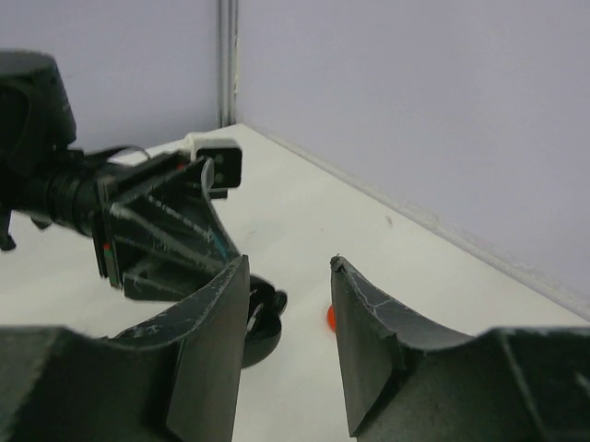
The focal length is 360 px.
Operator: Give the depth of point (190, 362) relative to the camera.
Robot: 0.061 m from the camera.
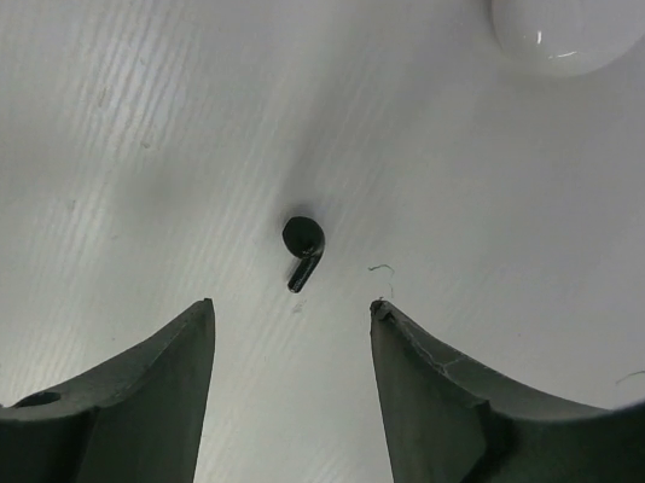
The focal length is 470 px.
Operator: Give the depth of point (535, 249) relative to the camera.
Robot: 0.197 m from the camera.
